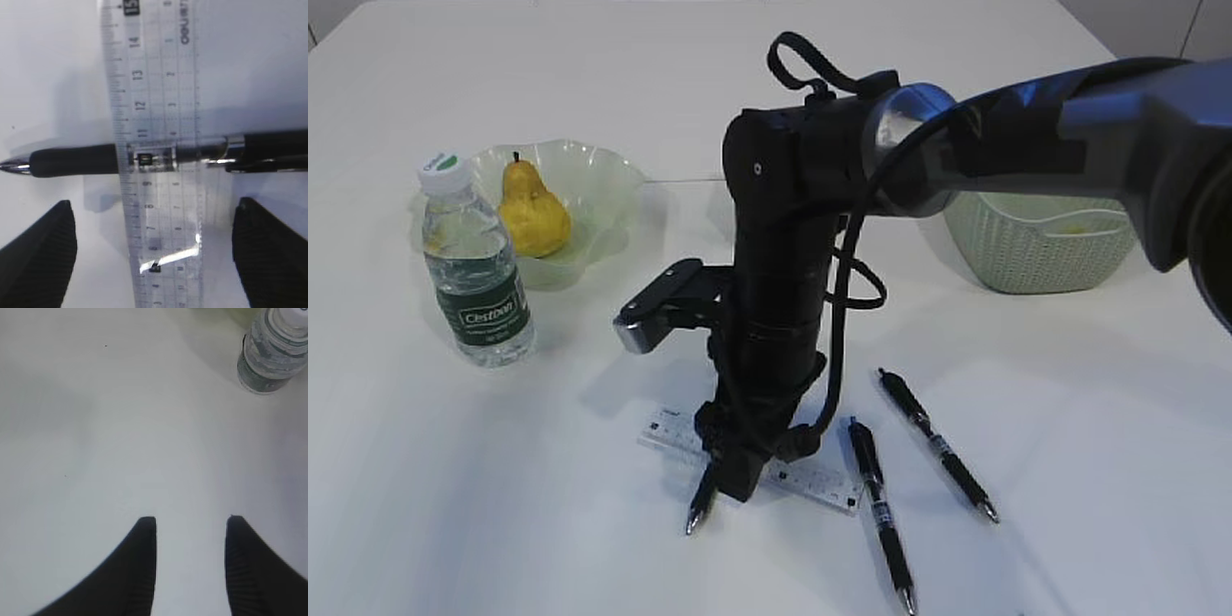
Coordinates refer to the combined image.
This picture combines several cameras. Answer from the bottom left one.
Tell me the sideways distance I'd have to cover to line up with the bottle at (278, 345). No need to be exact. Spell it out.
right sixty-eight millimetres
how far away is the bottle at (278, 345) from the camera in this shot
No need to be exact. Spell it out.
two hundred fifty-five millimetres
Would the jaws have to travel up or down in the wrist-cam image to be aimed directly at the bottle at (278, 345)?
up
